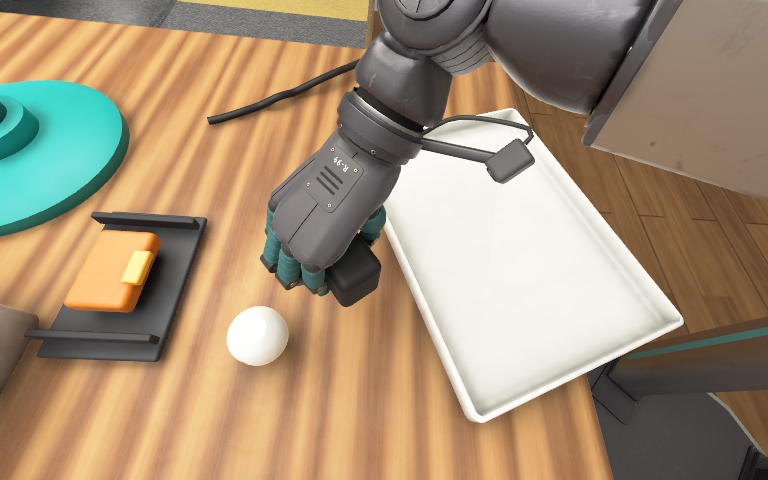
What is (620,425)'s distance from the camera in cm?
77.8

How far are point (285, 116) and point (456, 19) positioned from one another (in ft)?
1.43

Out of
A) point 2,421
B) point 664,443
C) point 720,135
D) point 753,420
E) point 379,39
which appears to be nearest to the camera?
point 720,135

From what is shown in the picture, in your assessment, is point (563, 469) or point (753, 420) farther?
point (753, 420)

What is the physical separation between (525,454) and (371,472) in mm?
162

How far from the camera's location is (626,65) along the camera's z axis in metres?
0.13

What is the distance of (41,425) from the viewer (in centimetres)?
30.4

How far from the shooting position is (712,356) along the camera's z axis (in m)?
0.59

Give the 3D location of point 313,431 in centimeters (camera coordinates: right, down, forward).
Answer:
(-7.2, 19.6, 32.0)

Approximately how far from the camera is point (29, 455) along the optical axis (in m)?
0.29

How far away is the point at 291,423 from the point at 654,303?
469 millimetres

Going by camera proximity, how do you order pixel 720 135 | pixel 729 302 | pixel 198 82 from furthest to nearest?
pixel 729 302, pixel 198 82, pixel 720 135

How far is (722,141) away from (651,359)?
83.0 cm

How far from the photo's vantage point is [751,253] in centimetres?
138.0

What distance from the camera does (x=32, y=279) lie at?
1.206 feet

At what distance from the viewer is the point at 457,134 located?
0.54m

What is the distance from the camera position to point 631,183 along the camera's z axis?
1519 mm

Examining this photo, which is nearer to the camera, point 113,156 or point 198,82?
point 113,156

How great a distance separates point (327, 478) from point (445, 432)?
126 mm

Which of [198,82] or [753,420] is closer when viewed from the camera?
[198,82]

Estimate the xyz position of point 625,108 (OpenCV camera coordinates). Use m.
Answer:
(0.111, -0.060, 0.144)

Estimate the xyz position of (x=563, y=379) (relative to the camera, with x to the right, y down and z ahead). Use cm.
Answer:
(19.4, 15.0, 33.7)

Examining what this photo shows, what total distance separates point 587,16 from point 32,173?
596 mm
